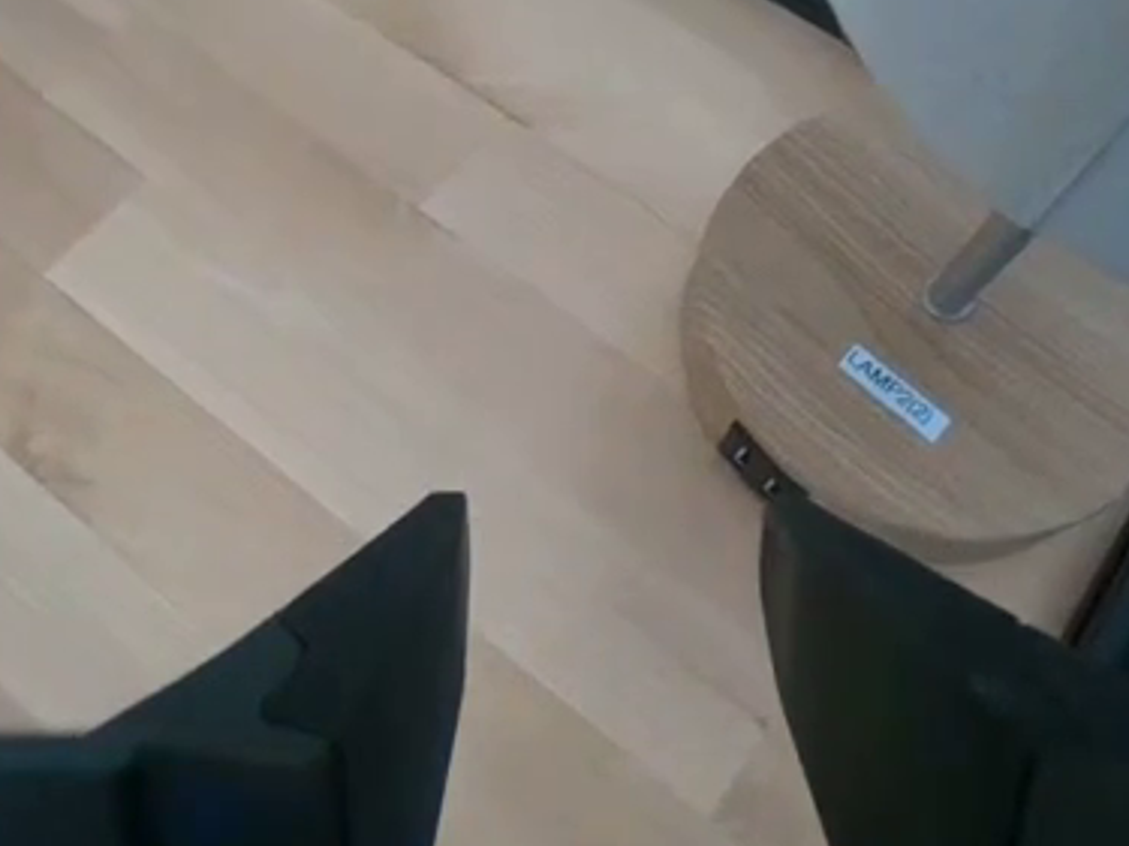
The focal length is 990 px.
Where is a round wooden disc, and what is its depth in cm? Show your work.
Location: (1058, 374)
Endpoints: (714, 216), (1124, 492)
Size in pixels = sqrt((1124 - 714)**2 + (492 - 216)**2) = 494 px
Physical size ~ 13.3 cm
Distance from the camera = focal length * physical size / size in pixels = 990 * 13.3 / 494 = 26.7 cm
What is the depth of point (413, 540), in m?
0.091
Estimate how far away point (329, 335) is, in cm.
30.8
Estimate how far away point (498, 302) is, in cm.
31.2
